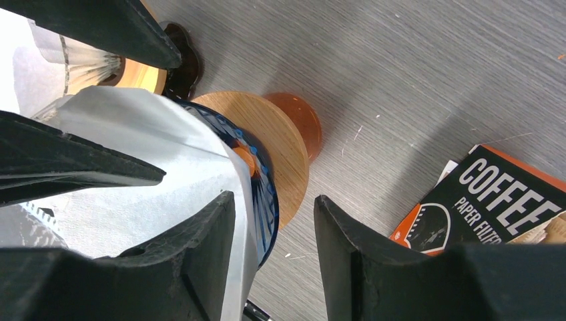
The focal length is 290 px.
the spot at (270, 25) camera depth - 290 millimetres
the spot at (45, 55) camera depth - 160 millimetres
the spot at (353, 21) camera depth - 269 millimetres
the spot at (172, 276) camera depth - 62 millimetres
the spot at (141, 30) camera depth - 122 millimetres
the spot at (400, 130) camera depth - 284 millimetres
